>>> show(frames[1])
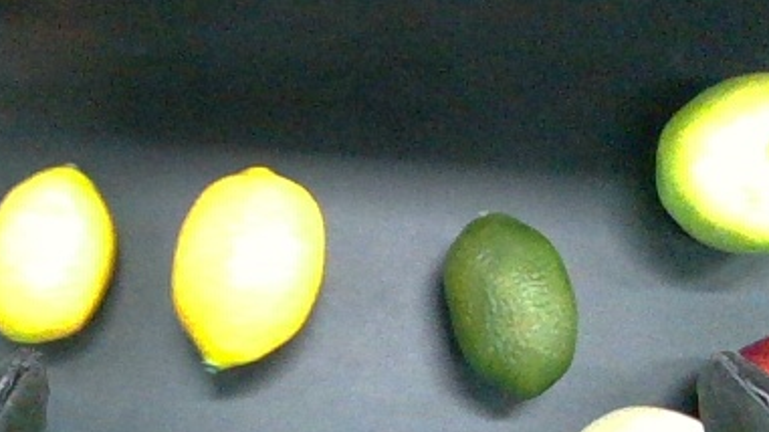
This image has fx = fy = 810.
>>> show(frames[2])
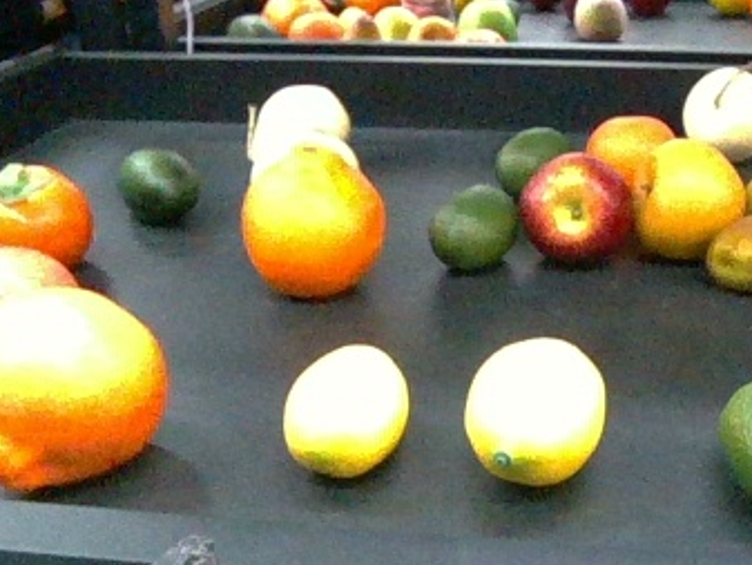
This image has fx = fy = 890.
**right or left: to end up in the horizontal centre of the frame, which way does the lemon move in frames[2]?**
Left

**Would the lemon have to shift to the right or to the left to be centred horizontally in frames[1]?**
Right

